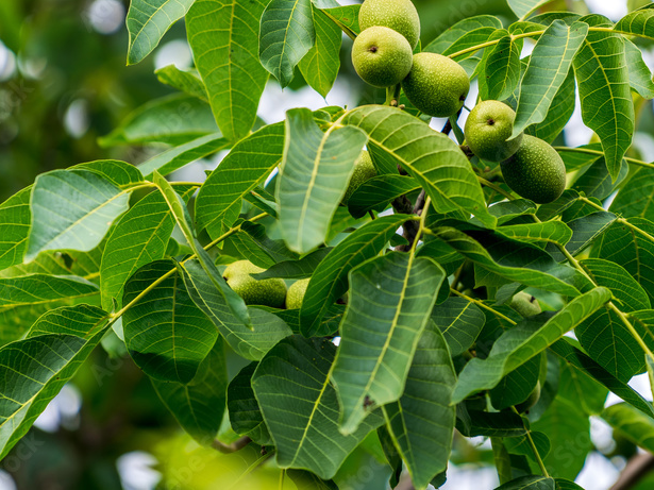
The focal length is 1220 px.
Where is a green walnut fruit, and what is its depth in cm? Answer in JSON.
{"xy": [535, 171], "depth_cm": 76.5}
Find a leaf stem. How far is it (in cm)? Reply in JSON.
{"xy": [141, 294], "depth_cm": 73.7}
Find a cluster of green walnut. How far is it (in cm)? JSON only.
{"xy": [446, 99], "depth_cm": 78.6}
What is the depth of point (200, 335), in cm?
75.3
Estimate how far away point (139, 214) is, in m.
0.731
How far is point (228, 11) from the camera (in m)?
0.776
